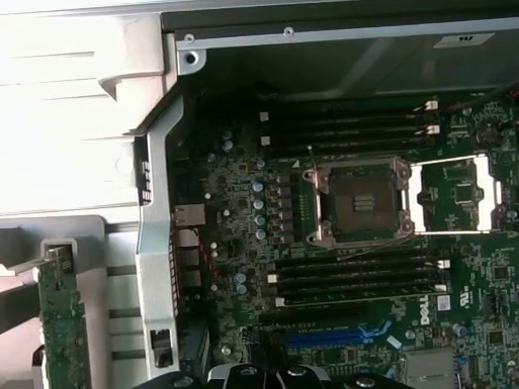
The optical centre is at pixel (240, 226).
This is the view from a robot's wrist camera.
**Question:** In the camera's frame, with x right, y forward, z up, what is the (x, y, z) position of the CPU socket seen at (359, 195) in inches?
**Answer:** (4.1, 13.7, 1.1)

